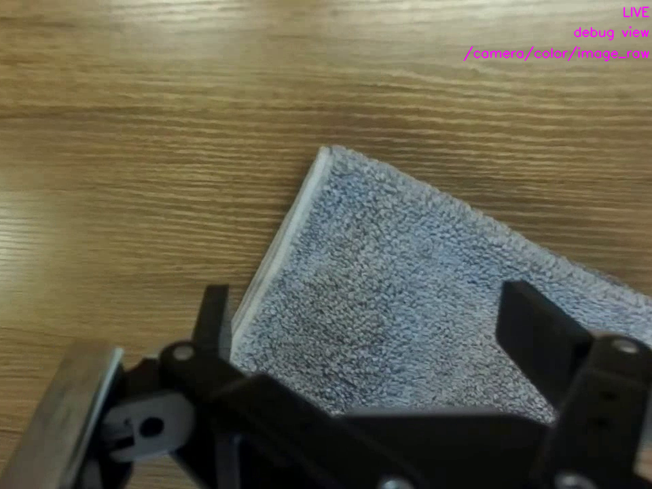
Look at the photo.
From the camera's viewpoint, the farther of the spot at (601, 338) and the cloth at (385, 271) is the cloth at (385, 271).
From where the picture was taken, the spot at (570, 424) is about 8.6 cm away.
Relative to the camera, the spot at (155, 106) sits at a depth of 24.9 cm.
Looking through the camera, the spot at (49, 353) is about 28.2 cm away.
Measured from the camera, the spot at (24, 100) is 25.0 cm away.
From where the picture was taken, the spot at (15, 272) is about 27.3 cm away.
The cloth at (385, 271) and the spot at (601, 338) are 13.5 cm apart.
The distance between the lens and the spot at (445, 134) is 24.9 cm.
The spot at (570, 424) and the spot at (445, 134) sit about 18.4 cm from each other.
